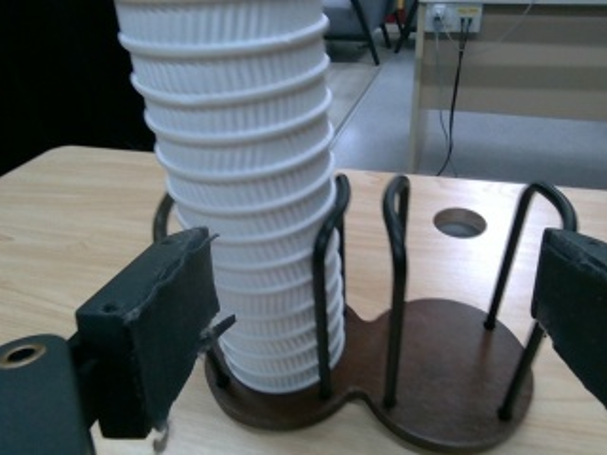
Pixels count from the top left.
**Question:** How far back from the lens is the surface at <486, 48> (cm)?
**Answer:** 128.1

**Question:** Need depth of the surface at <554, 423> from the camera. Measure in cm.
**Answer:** 22.4

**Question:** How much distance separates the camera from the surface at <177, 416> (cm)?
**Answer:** 25.6

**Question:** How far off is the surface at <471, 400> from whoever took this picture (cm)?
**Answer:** 22.8

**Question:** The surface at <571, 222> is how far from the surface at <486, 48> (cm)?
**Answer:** 134.3

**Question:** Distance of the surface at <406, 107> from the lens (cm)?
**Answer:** 235.5

